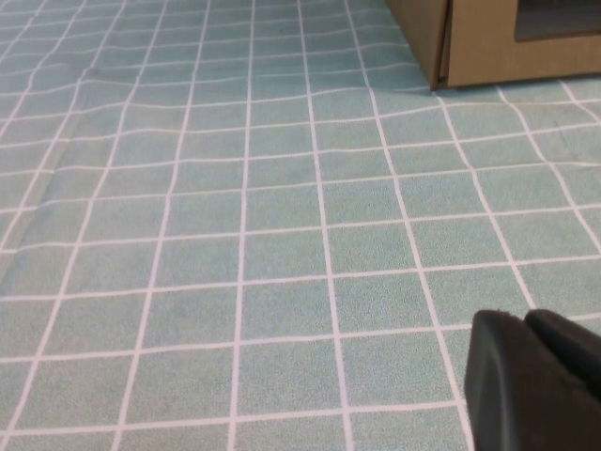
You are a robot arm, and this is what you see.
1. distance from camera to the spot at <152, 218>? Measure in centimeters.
34.3 cm
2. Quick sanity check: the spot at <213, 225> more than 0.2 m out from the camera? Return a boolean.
true
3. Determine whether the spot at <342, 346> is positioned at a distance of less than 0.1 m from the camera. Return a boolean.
false
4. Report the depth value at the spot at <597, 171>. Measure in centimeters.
34.8 cm
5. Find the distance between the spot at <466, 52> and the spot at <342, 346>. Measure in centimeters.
25.0 cm
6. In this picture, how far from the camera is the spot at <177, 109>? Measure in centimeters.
43.7 cm
